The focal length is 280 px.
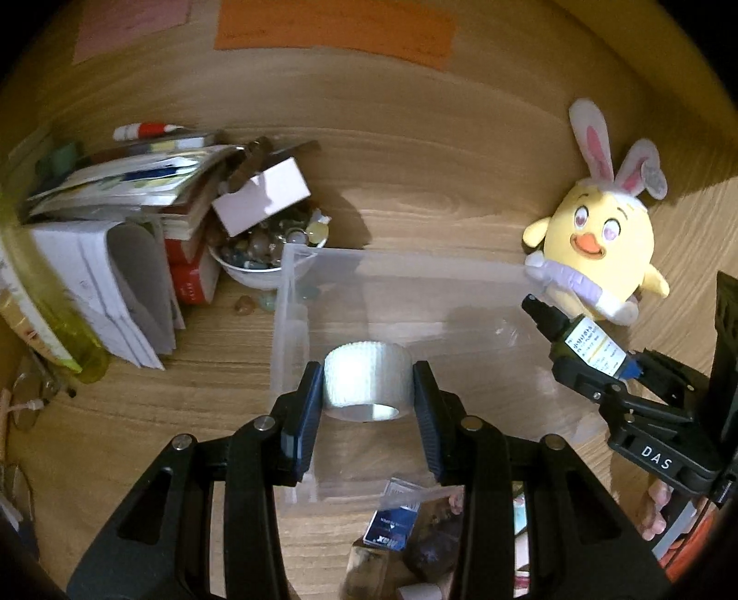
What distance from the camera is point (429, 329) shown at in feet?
0.843

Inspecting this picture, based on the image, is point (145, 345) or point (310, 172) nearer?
point (145, 345)

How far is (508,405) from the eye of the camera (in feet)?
0.688

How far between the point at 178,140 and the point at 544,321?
12.45 inches

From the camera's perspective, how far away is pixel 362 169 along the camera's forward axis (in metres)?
0.264

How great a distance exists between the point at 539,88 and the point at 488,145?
99mm

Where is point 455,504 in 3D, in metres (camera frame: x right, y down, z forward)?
(0.055, 0.132, 0.141)

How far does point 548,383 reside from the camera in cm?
23.1

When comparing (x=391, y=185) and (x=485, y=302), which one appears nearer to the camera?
(x=485, y=302)

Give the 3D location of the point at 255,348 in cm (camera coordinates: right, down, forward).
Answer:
(-9.2, 4.0, 21.5)

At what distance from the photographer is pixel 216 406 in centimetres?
17.5

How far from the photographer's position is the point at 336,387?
0.344 ft

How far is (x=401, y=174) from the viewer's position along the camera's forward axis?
275mm

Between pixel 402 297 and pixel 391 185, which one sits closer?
pixel 402 297

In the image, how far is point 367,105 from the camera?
215 millimetres

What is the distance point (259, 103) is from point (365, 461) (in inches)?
11.72

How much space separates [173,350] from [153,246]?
3.64 inches

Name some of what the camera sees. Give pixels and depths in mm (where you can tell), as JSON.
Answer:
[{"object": "small box", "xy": [263, 196], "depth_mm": 192}, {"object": "clear plastic bin", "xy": [295, 259]}]
